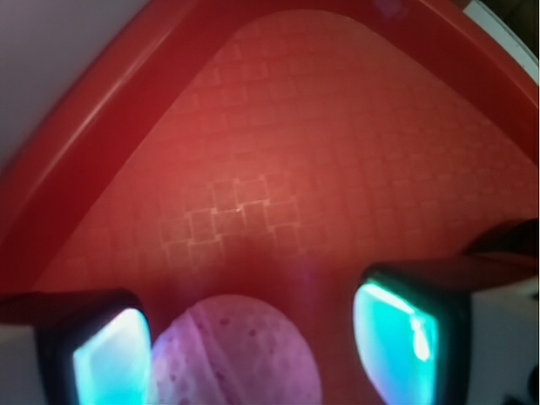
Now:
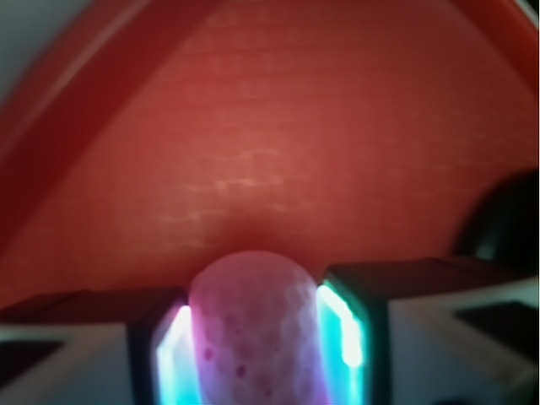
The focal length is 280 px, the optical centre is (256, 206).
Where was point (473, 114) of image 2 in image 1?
[453, 176]
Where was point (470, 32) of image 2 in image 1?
[446, 91]
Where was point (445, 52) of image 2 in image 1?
[421, 117]
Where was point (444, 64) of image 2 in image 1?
[420, 130]
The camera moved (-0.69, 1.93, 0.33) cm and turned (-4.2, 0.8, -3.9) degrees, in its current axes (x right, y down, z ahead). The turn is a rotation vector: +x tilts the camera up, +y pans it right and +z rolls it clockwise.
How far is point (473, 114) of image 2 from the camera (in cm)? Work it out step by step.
In image 1: (453, 176)
Lens distortion: too large to triangulate
Depth by eye ≈ 9.1 cm
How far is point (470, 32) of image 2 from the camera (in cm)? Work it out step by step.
In image 1: (446, 91)
Lens distortion: too large to triangulate
Depth by eye ≈ 9.3 cm
